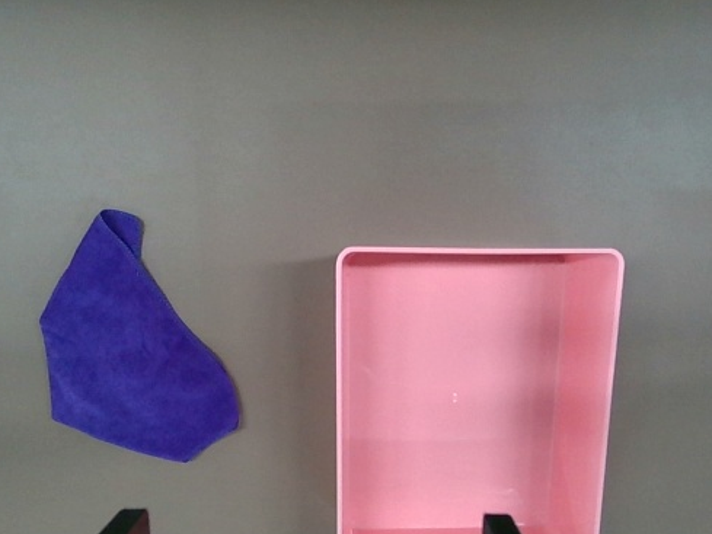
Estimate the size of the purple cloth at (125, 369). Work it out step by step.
Physical size ≈ 22.5 cm
Edges: (67, 268), (177, 460)
Apparent size = √((177 - 67)² + (460 - 268)²) = 221 px
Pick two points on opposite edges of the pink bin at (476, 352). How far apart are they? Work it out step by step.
Physical size ≈ 25.9 cm
Edges: (338, 421), (607, 421)
Apparent size = 607 - 338 = 269 px
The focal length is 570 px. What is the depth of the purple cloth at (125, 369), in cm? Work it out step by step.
Depth = focal length × physical size / apparent size = 570 × 22.5 / 221 = 58.0 cm
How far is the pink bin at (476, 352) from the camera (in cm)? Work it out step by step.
Depth = focal length × physical size / apparent size = 570 × 25.9 / 269 = 54.9 cm
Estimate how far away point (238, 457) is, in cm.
59.5
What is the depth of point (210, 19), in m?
0.518
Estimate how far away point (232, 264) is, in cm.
55.9
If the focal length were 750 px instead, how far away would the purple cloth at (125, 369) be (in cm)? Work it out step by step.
Depth = focal length × physical size / apparent size = 750 × 22.5 / 221 = 76.4 cm
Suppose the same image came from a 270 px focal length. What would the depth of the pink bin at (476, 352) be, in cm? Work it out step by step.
Depth = focal length × physical size / apparent size = 270 × 25.9 / 269 = 26.0 cm
